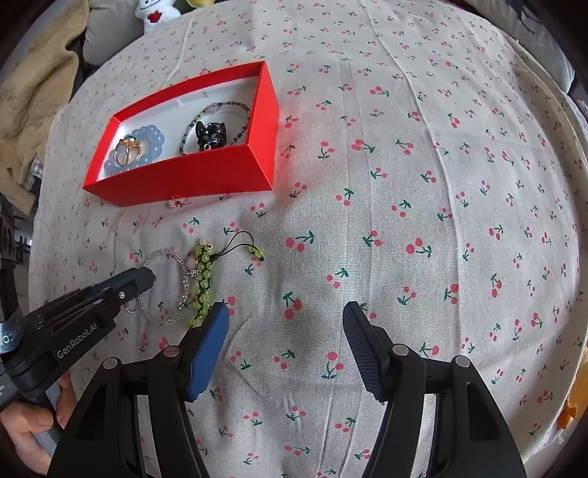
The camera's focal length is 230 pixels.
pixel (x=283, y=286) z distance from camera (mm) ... 146
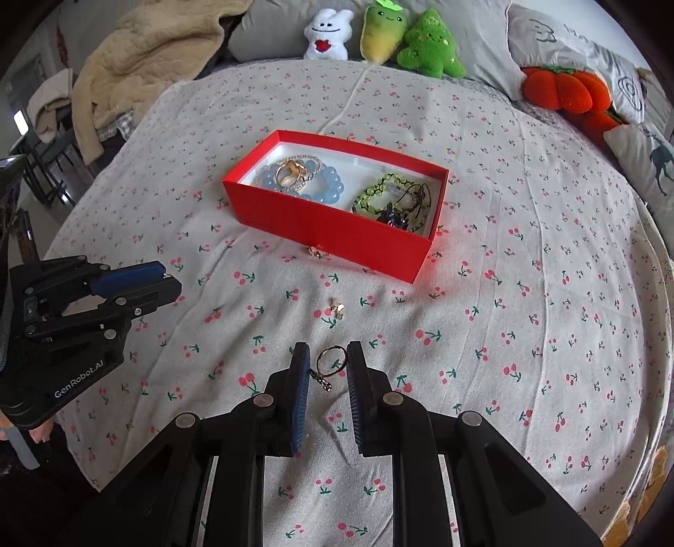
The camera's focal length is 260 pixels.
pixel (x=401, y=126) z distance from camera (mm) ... 318
